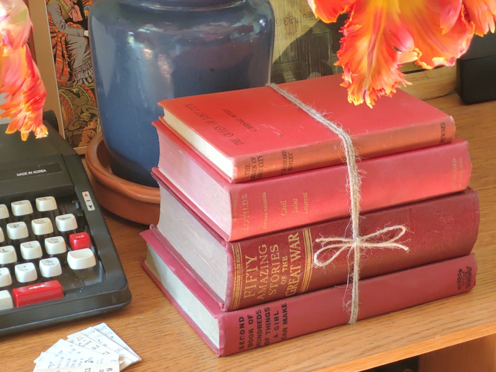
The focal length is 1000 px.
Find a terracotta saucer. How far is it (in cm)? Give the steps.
Position in the image: (120, 188)
Edge pixels: (87, 148), (153, 223)
Apparent span = √((153 - 87)² + (223 - 148)²) = 100 px
Physical span ≈ 9.0 cm
Distance from the camera = focal length × physical span / apparent span = 1000 × 9.0 / 100 = 90.0 cm
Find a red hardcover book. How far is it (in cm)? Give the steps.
Position in the image: (297, 307)
Edge pixels: (173, 304), (473, 284)
Apparent span = √((473 - 173)² + (304 - 284)²) = 301 px
Physical span ≈ 22.7 cm
Distance from the camera = focal length × physical span / apparent span = 1000 × 22.7 / 301 = 75.4 cm
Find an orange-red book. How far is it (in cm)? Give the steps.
Position in the image: (306, 186)
Edge pixels: (164, 184), (469, 176)
Apparent span = √((469 - 164)² + (184 - 176)²) = 305 px
Physical span ≈ 22.3 cm
Distance from the camera = focal length × physical span / apparent span = 1000 × 22.3 / 305 = 73.1 cm
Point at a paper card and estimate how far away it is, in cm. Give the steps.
Position in the image: (109, 344)
Edge pixels: (83, 329), (137, 361)
Apparent span = √((137 - 83)² + (361 - 329)²) = 63 px
Physical span ≈ 4.5 cm
Distance from the camera = focal length × physical span / apparent span = 1000 × 4.5 / 63 = 71.4 cm
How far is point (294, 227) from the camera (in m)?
0.724
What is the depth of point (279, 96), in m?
0.800
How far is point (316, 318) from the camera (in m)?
0.747
